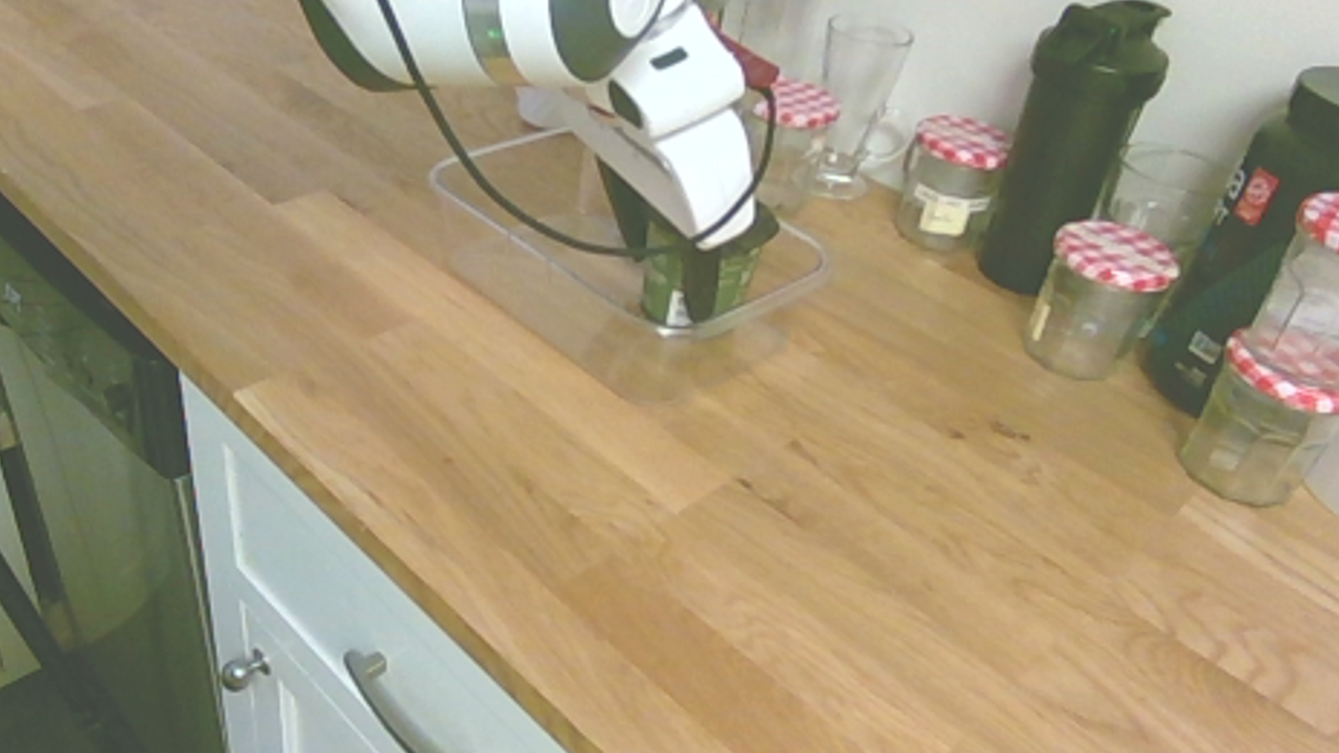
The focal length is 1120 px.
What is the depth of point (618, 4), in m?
0.54
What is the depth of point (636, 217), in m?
0.81
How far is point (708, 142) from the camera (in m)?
0.64
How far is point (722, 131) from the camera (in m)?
0.64
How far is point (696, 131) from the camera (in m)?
0.64
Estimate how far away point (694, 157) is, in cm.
63.5
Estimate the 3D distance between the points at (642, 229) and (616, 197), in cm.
3.3
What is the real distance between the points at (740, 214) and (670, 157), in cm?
6.0
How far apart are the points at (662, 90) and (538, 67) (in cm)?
9.8
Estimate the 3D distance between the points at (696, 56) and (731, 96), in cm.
3.1
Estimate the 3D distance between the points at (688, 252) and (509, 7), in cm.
23.3
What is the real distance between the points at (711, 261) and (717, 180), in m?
0.10
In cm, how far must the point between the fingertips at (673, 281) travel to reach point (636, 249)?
4.2
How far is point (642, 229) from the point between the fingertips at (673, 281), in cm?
4.7
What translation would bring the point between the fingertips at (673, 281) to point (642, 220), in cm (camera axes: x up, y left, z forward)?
4.5, 2.2, 0.7
